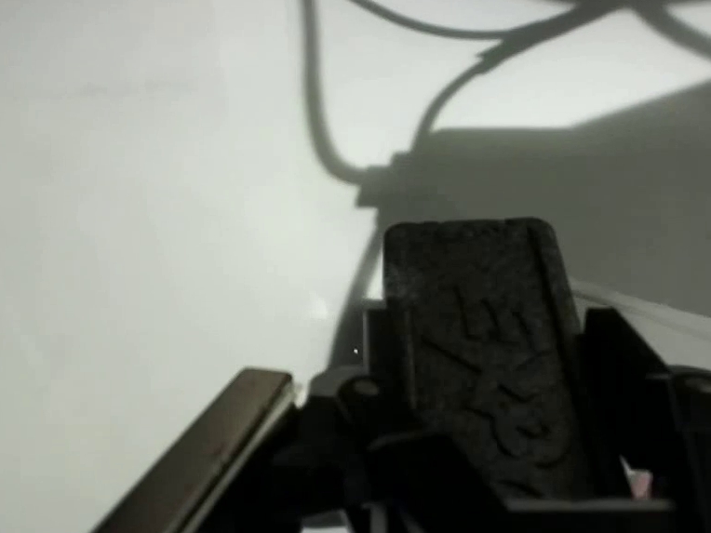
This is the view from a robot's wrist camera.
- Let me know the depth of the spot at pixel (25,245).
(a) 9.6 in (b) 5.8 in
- a
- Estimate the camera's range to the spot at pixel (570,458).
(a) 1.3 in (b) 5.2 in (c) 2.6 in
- b
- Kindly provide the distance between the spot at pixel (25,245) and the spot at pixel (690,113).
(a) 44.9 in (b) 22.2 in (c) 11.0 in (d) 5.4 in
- c
